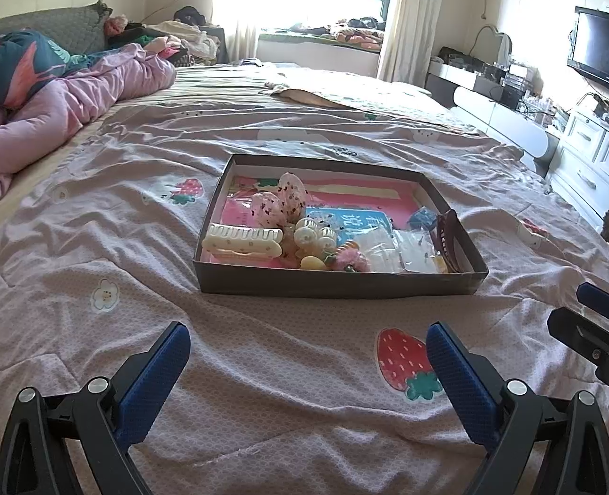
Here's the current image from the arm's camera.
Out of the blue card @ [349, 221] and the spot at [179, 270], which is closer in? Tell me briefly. That would be the spot at [179, 270].
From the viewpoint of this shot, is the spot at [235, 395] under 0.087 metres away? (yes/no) no
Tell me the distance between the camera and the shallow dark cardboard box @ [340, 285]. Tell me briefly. Close to 0.257 metres.
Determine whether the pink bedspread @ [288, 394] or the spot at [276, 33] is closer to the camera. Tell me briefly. The pink bedspread @ [288, 394] sits closer.
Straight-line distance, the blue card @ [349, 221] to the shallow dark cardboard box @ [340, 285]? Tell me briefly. Roughly 0.128 metres.
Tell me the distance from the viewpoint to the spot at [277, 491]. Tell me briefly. 0.136 metres.
